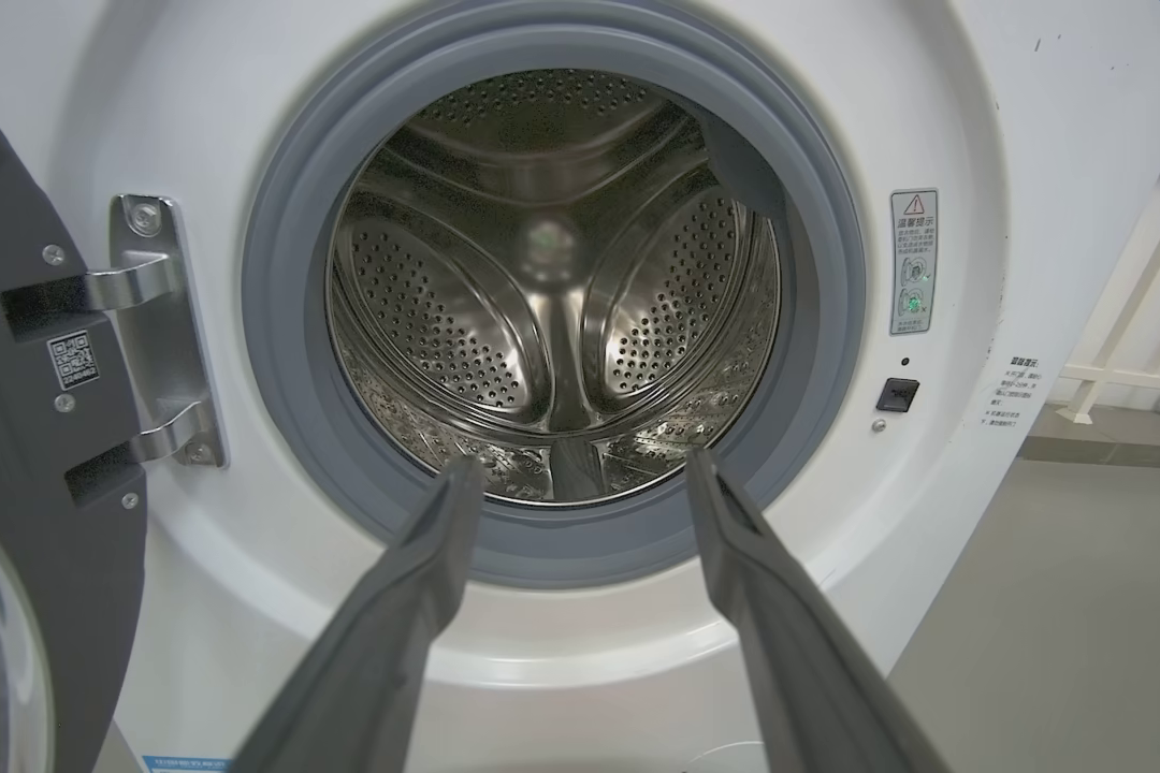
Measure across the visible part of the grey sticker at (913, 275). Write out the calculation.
Actual span ≈ 8.3 cm
Endpoints: (913, 333), (914, 190)
Span in pixels = √((914 - 913)² + (333 - 190)²) = 143 px
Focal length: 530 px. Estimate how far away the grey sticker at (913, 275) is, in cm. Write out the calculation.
Distance = focal length · actual span / span in pixels = 530 · 8.3 / 143 = 30.8 cm
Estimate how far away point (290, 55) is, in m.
0.21
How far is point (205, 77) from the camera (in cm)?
21.2
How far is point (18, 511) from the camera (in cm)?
18.0
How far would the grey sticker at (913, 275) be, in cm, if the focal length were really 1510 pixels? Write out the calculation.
Distance = focal length · actual span / span in pixels = 1510 · 8.3 / 143 = 87.6 cm
